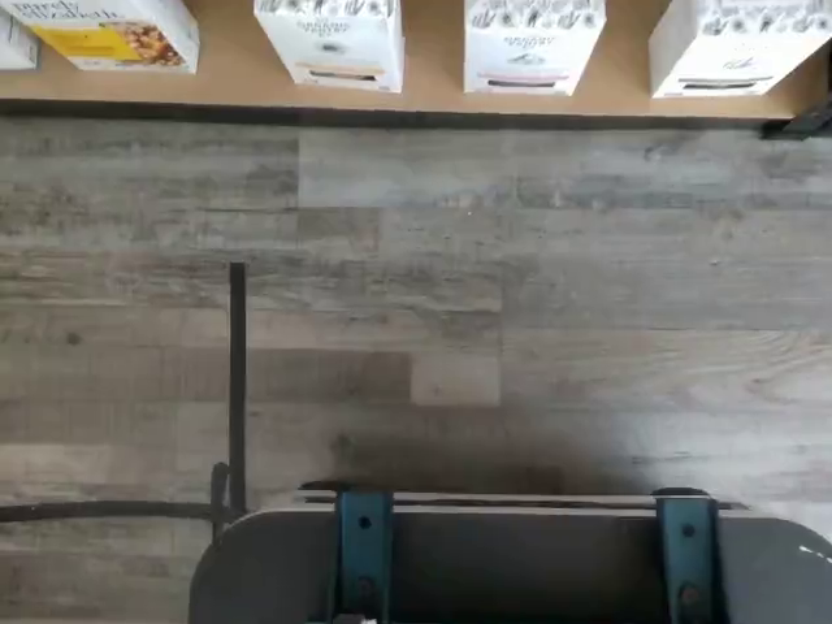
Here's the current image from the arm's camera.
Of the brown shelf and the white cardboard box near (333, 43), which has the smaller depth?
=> The white cardboard box
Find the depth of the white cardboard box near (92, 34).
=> Approx. 77.6 centimeters
